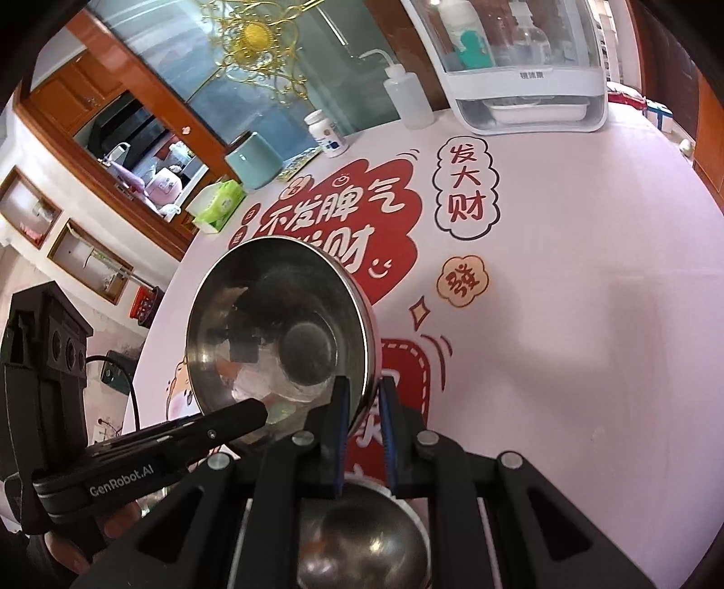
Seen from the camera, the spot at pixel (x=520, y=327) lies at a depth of twenty centimetres.
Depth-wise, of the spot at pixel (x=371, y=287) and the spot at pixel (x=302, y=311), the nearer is the spot at pixel (x=302, y=311).
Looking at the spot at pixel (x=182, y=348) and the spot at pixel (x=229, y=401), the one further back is the spot at pixel (x=182, y=348).
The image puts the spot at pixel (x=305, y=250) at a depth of fifteen centimetres.
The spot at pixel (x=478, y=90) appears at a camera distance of twenty-five centimetres.
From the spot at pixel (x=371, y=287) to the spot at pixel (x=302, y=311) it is thirteen centimetres.
